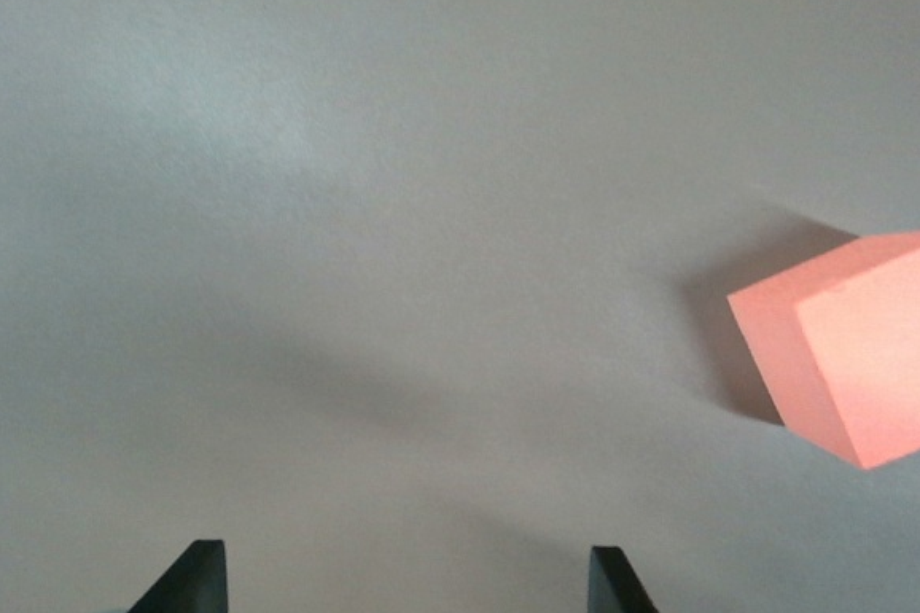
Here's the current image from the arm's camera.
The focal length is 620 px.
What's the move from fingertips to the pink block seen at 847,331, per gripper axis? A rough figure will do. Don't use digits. Fourteen centimetres to the right, then six centimetres up, then four centimetres forward.
